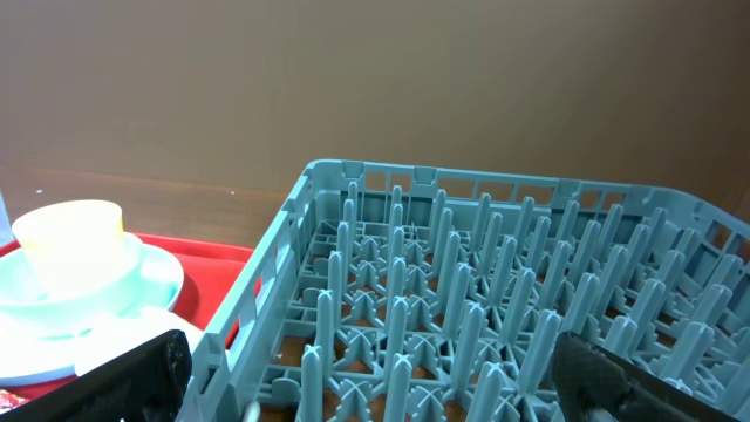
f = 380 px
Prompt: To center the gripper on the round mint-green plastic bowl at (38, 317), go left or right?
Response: I'd say left.

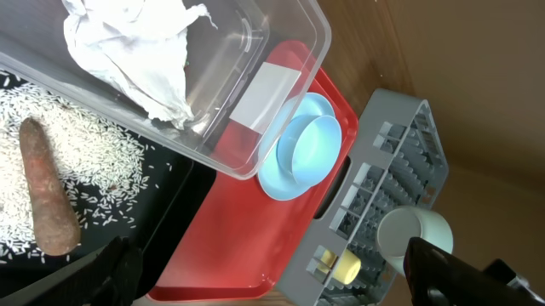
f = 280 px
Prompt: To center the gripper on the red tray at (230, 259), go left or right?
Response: I'd say left.

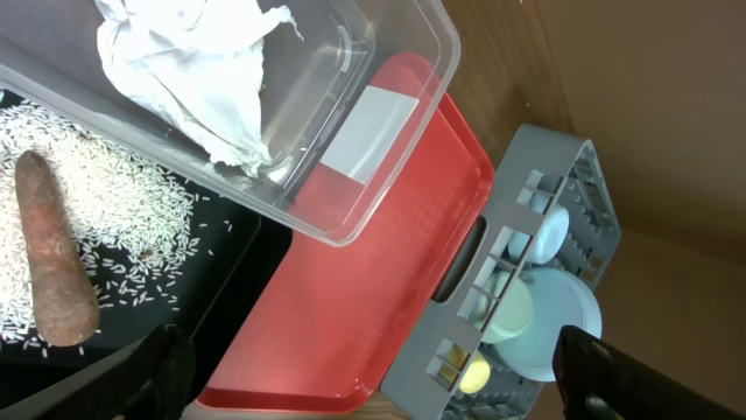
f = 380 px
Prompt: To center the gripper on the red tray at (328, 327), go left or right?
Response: I'd say left.

